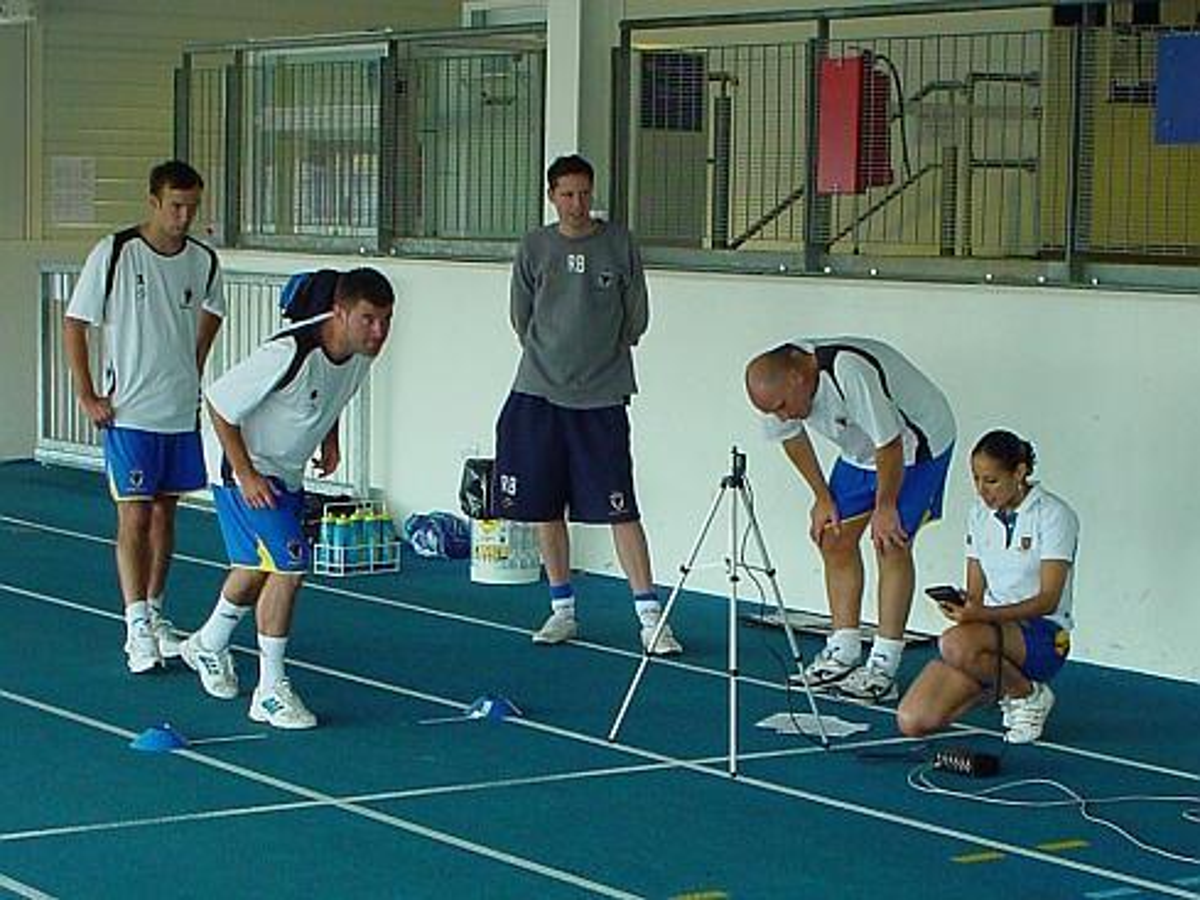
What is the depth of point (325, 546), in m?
12.531
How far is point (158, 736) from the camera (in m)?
8.359
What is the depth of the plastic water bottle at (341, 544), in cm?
1247.7
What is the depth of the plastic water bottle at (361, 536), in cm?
1253.9
